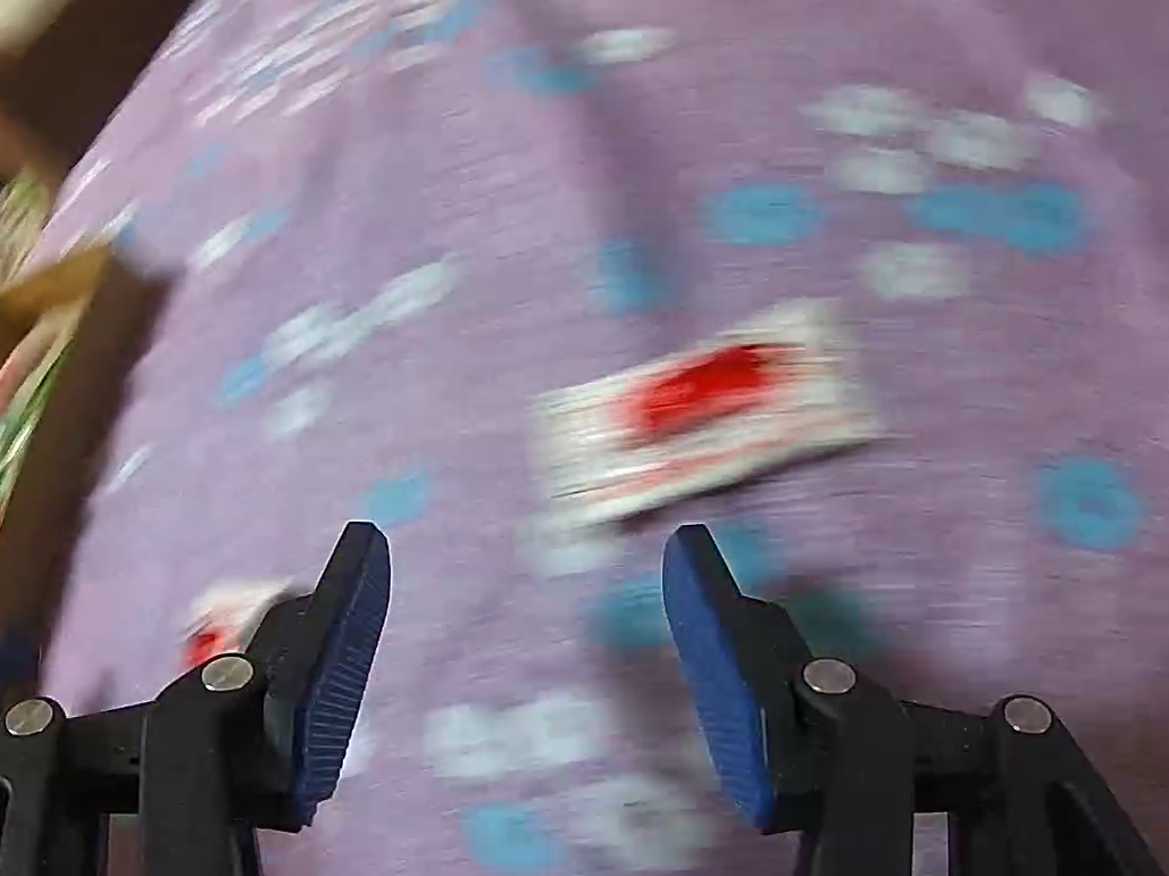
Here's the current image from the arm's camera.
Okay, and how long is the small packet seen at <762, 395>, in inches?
3.2 in
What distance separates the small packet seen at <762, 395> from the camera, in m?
0.156 m
